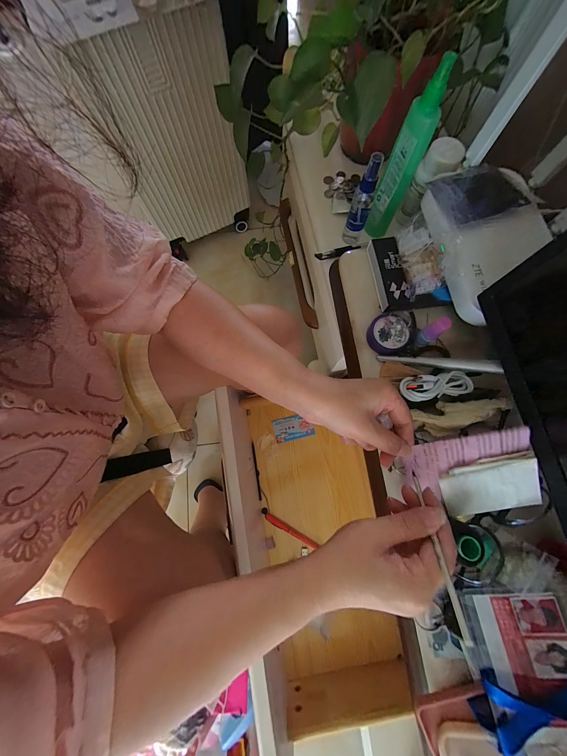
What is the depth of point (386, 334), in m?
0.306
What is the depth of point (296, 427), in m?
0.562
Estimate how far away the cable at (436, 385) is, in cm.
26.9
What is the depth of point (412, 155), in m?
0.331
